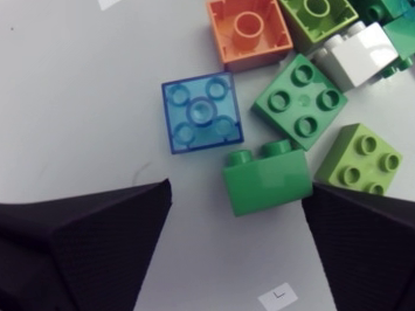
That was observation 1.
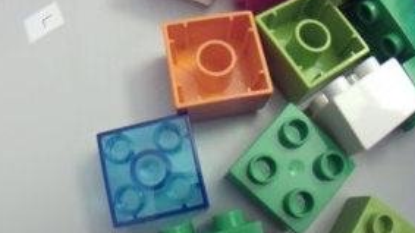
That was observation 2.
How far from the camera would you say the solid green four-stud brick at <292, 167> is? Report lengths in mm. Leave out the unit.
104
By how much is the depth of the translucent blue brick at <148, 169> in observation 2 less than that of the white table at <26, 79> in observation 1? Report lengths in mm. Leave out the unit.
24
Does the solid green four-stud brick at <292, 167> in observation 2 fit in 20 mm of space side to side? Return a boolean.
false
